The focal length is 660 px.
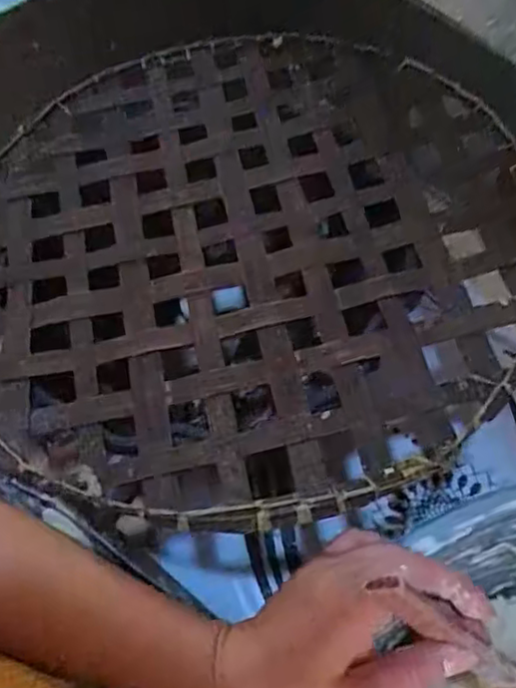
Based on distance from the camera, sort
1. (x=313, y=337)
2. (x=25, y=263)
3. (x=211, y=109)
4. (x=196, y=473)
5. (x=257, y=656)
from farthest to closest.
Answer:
(x=211, y=109) → (x=25, y=263) → (x=313, y=337) → (x=196, y=473) → (x=257, y=656)

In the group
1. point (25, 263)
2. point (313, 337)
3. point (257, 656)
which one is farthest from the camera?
point (25, 263)

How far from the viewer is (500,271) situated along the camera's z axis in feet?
1.28

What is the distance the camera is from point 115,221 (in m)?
0.45

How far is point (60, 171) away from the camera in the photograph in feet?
1.59

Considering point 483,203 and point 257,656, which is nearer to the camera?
point 257,656

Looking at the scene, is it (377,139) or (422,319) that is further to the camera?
(377,139)

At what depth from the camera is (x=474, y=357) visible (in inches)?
14.27

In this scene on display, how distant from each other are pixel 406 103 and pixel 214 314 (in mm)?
212

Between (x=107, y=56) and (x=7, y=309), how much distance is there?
0.22m

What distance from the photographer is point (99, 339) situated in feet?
1.34

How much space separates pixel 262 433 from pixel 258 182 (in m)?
0.19

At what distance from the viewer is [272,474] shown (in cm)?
34.7

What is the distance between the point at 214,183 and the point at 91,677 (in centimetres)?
31.5

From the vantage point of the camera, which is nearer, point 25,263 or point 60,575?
point 60,575

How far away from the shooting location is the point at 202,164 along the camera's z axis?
1.549ft

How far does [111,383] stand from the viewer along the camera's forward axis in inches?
15.31

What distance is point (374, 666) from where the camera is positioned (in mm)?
290

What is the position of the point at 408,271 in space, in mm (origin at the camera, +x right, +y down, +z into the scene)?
(92, -44, 403)

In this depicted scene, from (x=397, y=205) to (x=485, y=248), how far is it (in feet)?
0.20

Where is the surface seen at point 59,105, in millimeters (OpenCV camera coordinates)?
(-154, -185, 516)

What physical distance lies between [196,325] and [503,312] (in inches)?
7.13

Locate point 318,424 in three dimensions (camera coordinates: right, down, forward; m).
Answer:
(0.033, 0.044, 0.358)
